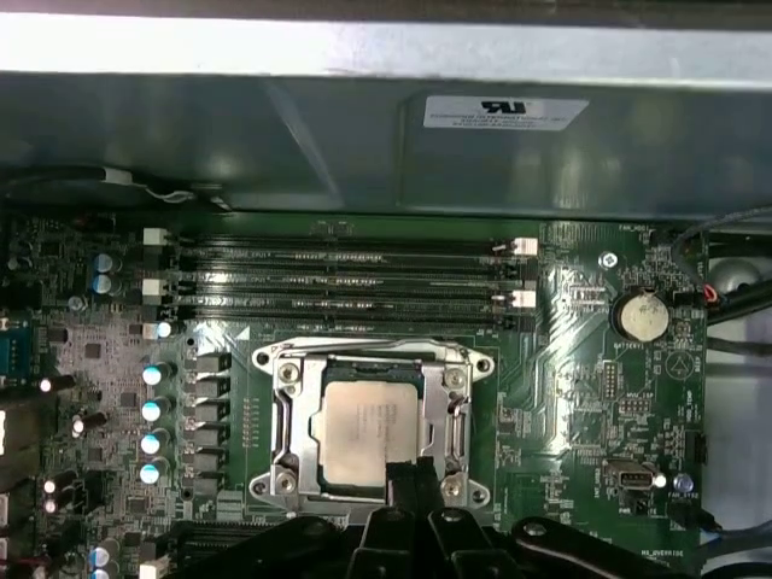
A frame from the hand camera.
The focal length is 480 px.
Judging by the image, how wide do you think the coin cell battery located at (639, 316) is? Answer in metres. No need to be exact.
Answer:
0.02
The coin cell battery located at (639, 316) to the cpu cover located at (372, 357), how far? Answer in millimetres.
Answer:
113
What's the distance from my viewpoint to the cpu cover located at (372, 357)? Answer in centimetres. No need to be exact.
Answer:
20
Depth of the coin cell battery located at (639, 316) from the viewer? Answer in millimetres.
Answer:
198
